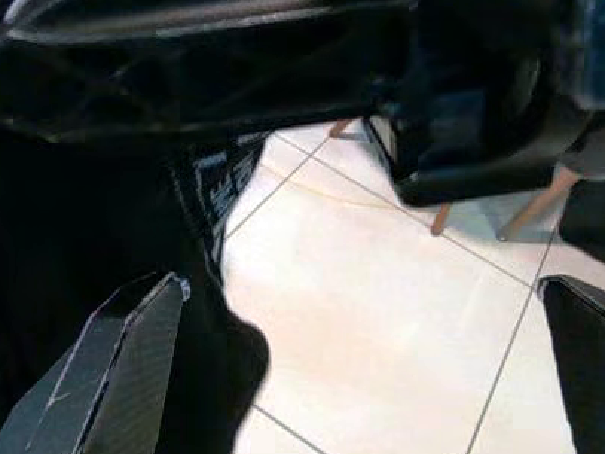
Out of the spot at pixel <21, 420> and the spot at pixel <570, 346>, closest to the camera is the spot at pixel <21, 420>.
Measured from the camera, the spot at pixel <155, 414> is 93 mm away.
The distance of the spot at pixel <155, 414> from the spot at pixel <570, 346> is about 66 mm.
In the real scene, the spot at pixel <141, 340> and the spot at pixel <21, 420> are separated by 18 mm, point to point.
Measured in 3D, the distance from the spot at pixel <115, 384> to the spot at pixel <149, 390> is 13 mm.
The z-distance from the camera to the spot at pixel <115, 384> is 78 mm.
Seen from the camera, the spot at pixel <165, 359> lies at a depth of 97 mm.
